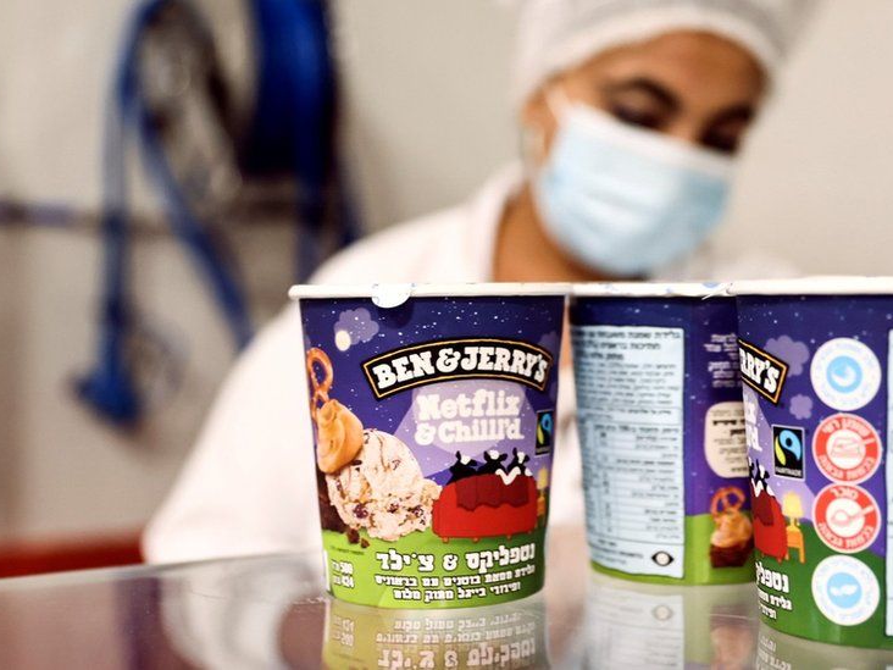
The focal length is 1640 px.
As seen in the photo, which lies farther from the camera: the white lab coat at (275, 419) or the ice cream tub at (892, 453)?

The white lab coat

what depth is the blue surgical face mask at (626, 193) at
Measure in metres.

Approx. 1.033 m

